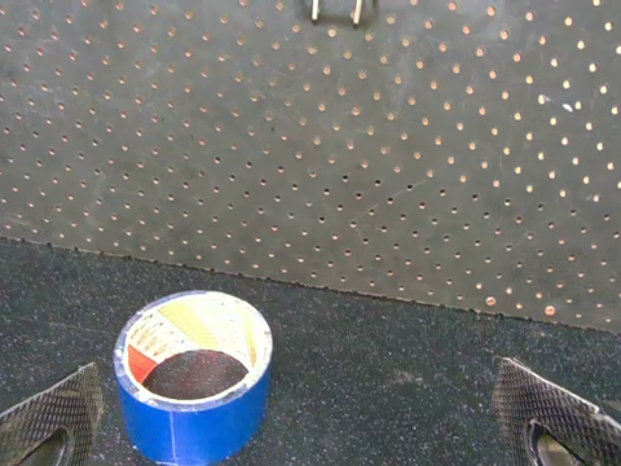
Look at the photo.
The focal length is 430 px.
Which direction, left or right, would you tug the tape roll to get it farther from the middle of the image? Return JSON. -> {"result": "left"}
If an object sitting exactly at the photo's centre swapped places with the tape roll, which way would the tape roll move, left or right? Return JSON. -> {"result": "right"}
